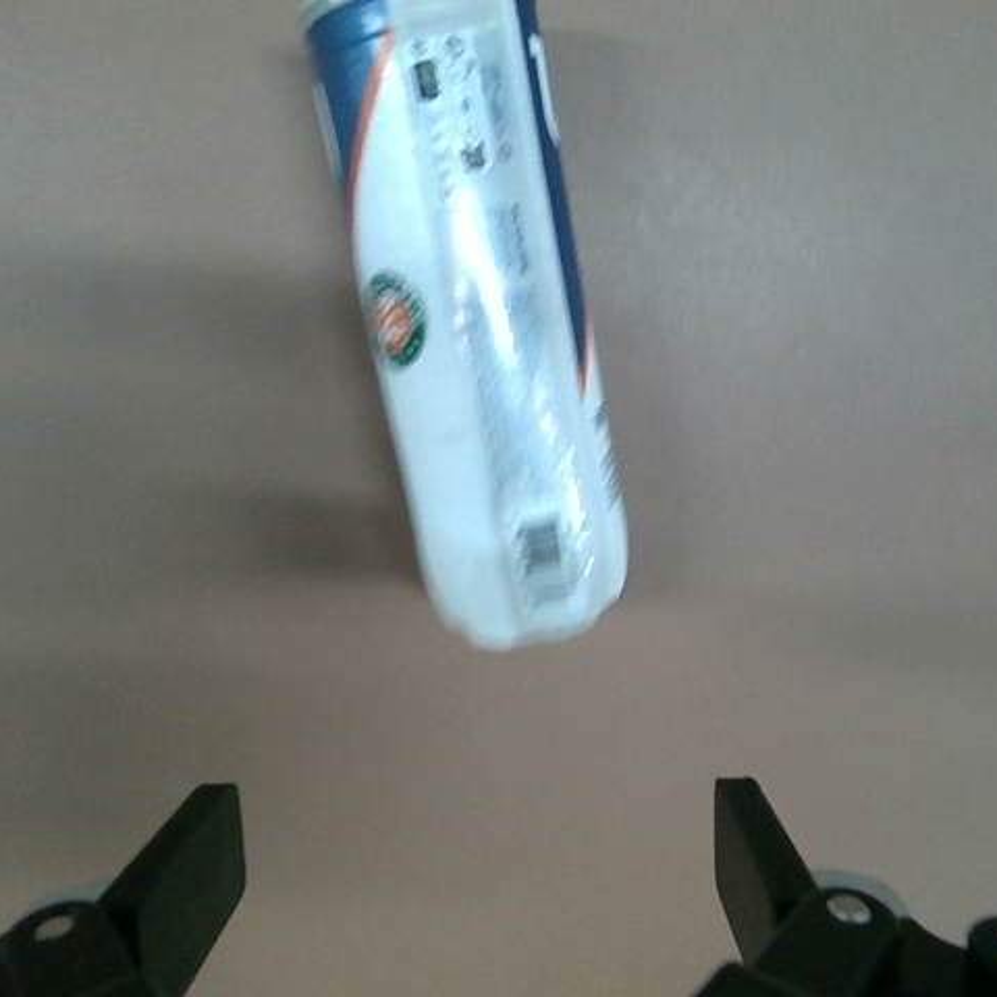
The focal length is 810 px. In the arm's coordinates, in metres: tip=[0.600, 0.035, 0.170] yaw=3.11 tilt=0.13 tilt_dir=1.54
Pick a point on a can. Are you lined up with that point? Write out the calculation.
Can: pixel (433, 92)
Where the gripper would land: (496, 597)
Gap right in the image ≈ -0.015 m
Gap up in the image ≈ 0.156 m
Image right, in the arm's axes = (cos(yaw), sin(yaw)) = (cos(3.11), sin(3.11)) = (-1.000, 0.032)
Image up, in the arm's axes = (-sin(yaw), cos(yaw)) = (-0.032, -1.000)
Move = gap right × image right + gap up × image up = -0.015 × (-1.000, 0.032) + 0.156 × (-0.032, -1.000) = (0.010, -0.156) m
Goal = tip + move = (0.600, 0.035) + (0.010, -0.156) = (0.610, -0.121) m
Distance to move = √(0.010² + (-0.156)²) = 0.156 m
Lined up (within 0.02 m)? 0.156 ≥ 0.02, so no
